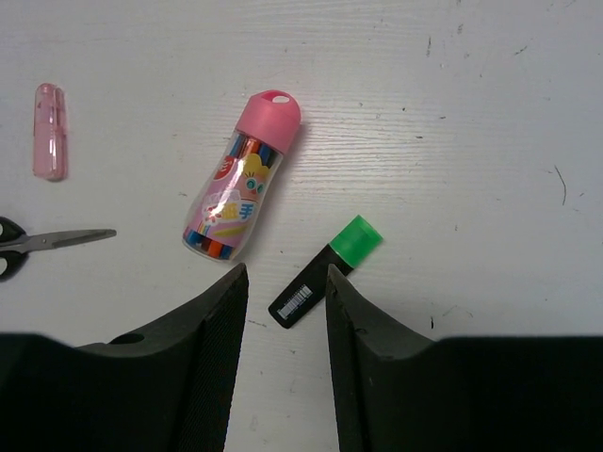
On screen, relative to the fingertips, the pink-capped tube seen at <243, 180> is higher.
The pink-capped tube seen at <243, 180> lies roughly 132 mm from the fingertips.
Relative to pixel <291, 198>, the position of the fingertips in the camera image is lower.
